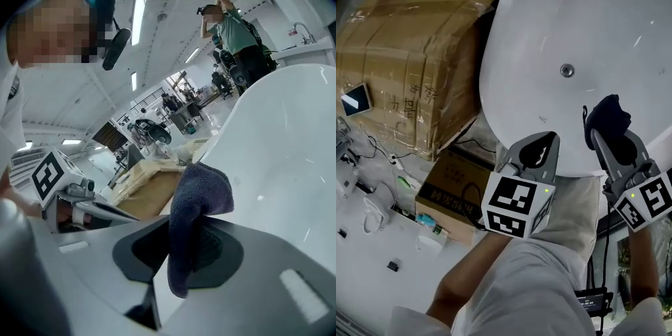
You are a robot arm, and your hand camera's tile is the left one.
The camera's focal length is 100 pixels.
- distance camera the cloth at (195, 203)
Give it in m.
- about 0.077 m
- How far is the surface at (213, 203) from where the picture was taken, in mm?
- about 82 mm
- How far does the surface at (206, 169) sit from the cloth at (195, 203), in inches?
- about 1.4 in
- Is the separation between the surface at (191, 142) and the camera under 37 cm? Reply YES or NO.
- NO
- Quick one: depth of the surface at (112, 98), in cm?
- about 327.9 cm
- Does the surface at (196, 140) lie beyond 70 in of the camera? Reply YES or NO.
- NO
